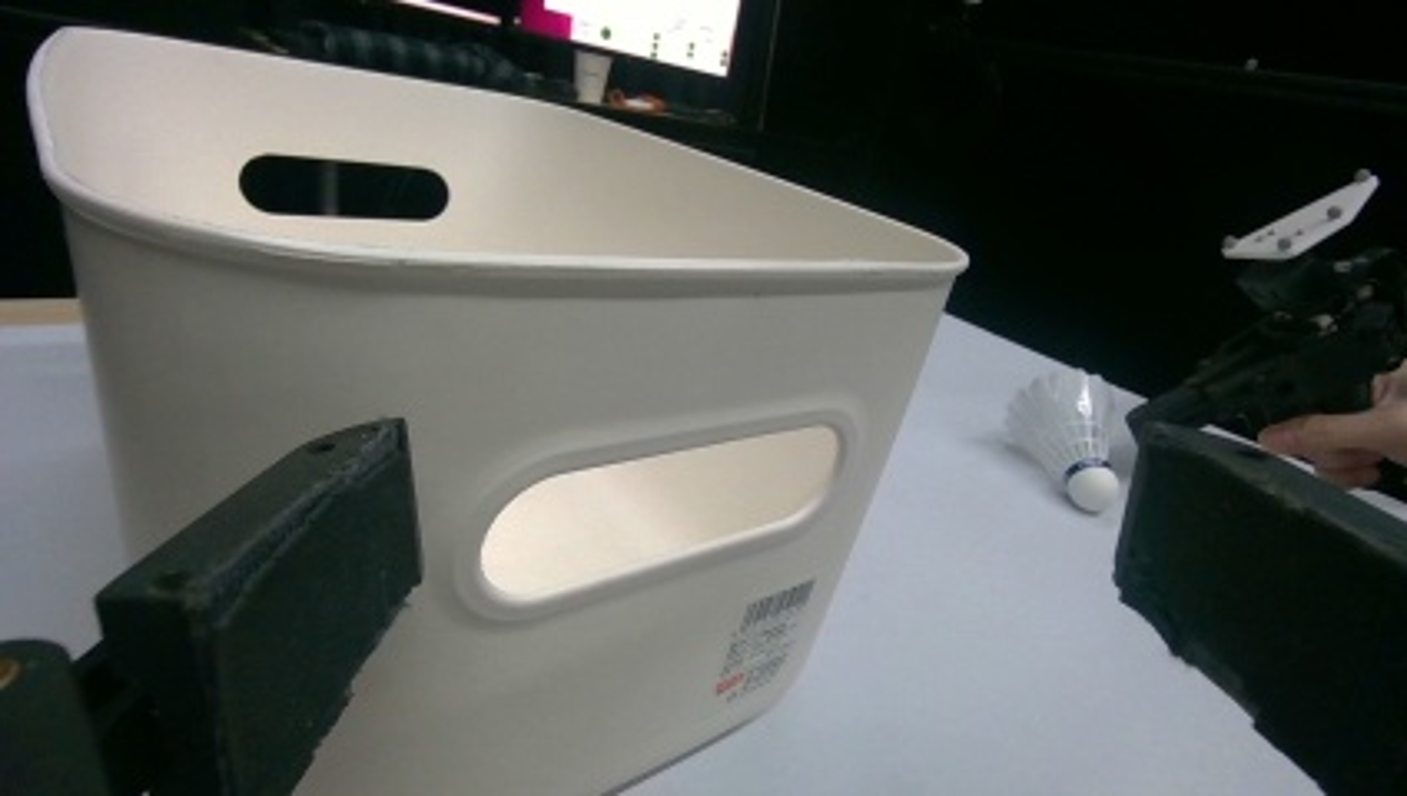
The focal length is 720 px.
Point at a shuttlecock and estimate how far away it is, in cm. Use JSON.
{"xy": [1063, 436], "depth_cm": 42.2}
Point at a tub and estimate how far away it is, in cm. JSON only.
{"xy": [499, 333], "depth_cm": 10.5}
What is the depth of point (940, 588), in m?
0.311
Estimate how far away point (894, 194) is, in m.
1.539
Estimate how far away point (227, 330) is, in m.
0.092
